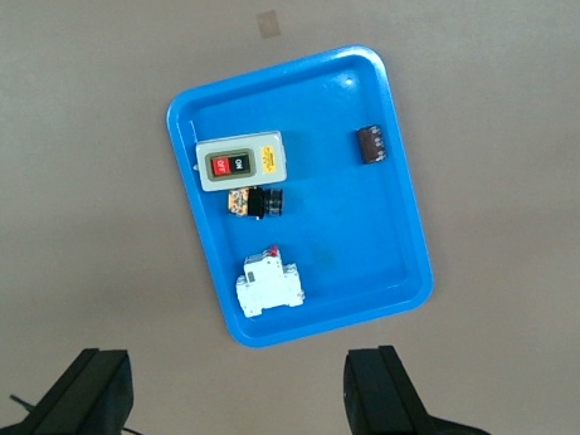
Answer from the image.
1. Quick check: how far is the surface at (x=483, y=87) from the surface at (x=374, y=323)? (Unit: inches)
13.0in
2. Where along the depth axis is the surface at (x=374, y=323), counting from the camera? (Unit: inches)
25.9in
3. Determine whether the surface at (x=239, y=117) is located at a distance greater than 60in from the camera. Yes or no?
No
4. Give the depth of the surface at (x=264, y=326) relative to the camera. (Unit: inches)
25.0in
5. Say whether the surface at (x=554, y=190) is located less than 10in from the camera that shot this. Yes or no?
No
